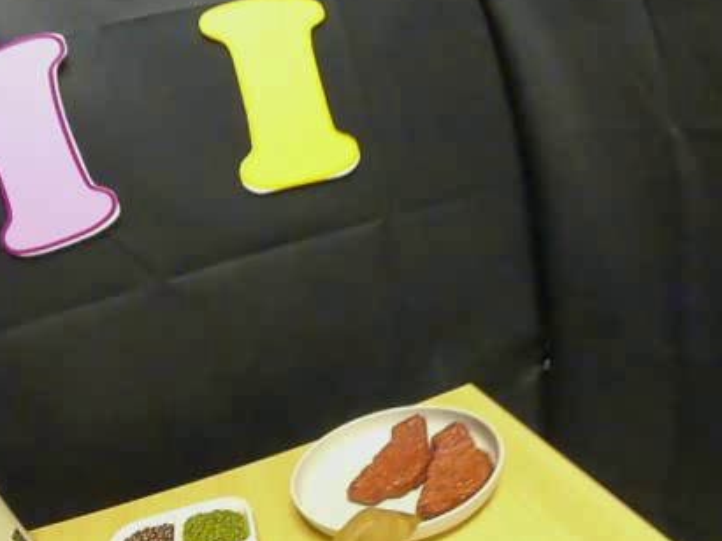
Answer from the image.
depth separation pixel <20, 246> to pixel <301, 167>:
14 centimetres
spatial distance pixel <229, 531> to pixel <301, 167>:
53 centimetres
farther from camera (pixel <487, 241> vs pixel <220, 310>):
pixel <487, 241>
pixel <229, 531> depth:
47 centimetres
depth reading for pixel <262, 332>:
76 centimetres
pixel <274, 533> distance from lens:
47 centimetres
